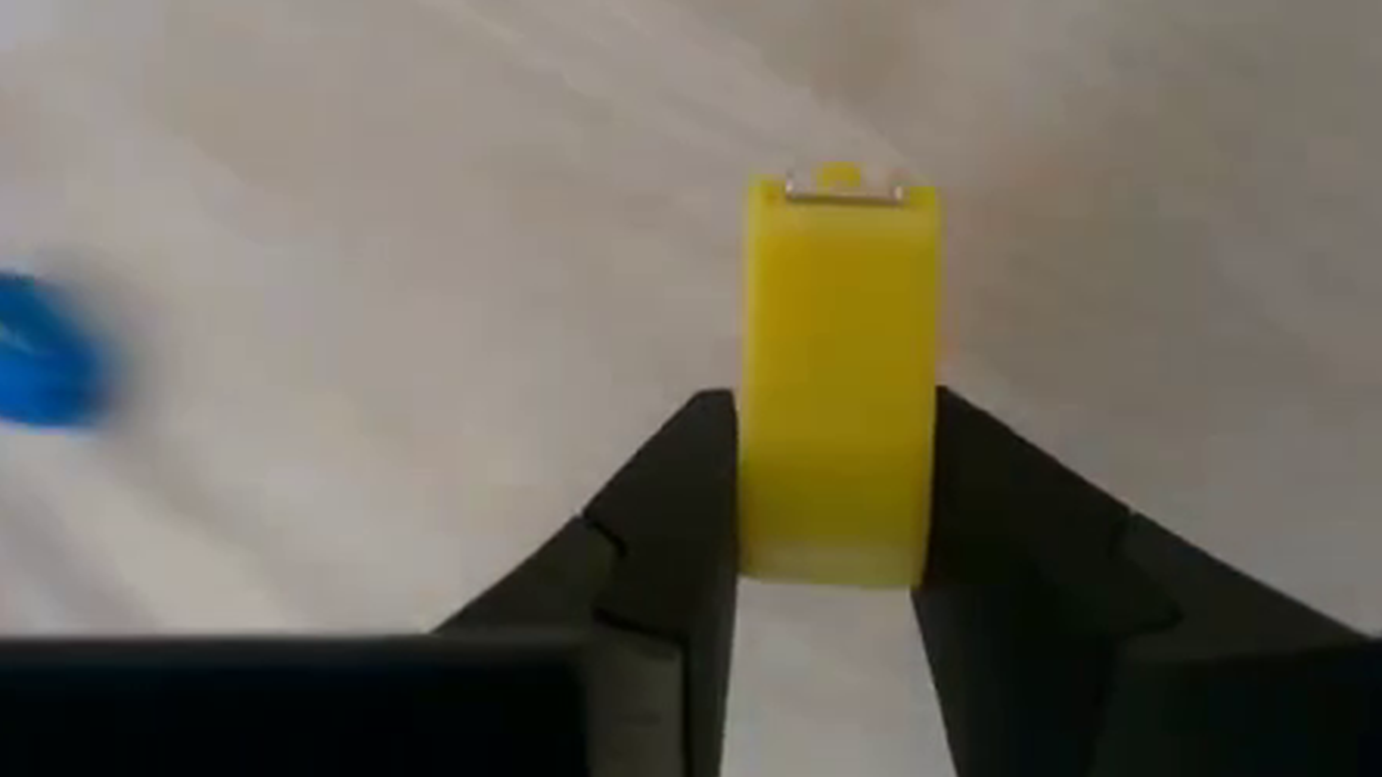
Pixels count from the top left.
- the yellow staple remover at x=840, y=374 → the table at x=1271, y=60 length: 5.9 cm.
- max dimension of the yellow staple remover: 3.8 cm.
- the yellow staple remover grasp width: 1.7 cm.
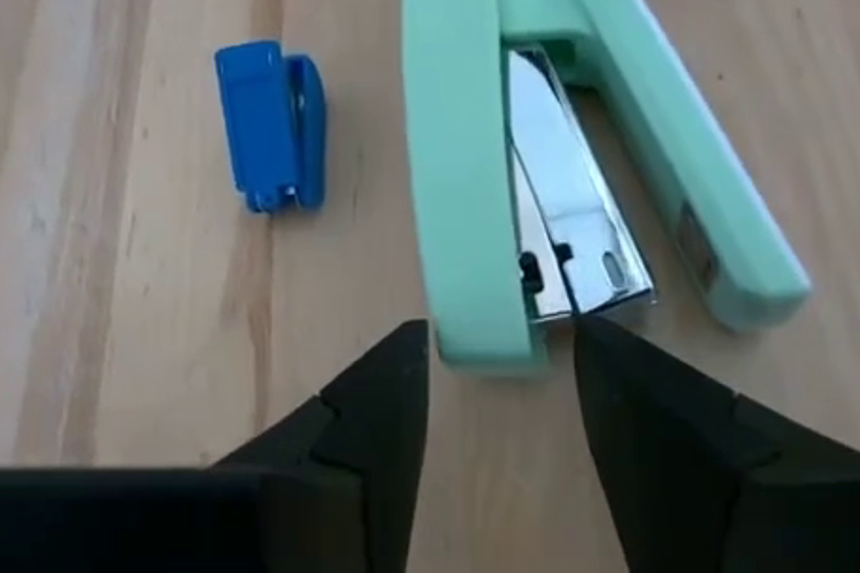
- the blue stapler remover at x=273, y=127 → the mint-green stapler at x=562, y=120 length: 6.9 cm.
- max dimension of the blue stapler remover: 3.9 cm.
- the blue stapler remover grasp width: 2.6 cm.
